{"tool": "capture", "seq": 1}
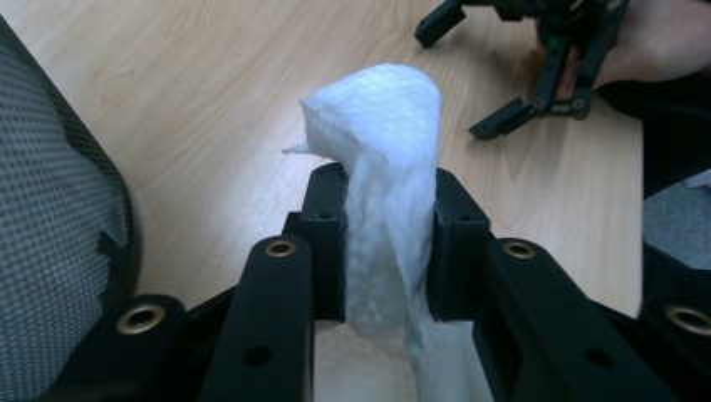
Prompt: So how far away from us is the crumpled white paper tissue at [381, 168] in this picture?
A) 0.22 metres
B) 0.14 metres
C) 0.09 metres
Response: C)

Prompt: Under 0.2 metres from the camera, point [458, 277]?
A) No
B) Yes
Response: B)

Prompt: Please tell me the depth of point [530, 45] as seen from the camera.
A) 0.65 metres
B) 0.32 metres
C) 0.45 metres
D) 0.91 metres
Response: B)

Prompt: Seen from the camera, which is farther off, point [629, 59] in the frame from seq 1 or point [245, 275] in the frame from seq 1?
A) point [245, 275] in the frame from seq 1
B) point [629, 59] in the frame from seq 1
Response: B)

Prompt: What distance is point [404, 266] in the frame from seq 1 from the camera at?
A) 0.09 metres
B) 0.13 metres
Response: A)

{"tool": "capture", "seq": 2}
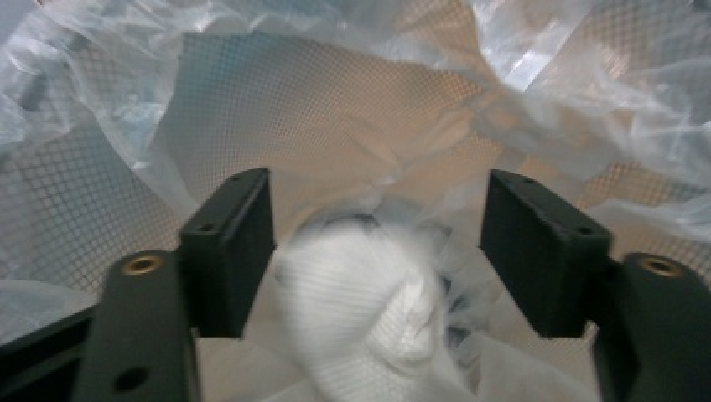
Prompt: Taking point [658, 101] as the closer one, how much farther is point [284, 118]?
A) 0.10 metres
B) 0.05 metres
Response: A)

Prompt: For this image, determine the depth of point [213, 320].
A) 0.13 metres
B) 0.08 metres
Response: B)

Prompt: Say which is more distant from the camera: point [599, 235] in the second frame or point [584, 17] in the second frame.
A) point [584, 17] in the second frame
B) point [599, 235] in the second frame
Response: A)

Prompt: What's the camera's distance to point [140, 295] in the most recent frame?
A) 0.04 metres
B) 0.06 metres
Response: B)

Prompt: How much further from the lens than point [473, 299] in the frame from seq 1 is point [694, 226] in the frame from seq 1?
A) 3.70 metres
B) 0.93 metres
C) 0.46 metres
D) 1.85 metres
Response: B)

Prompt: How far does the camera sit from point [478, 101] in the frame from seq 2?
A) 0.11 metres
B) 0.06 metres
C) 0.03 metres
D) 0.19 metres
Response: D)

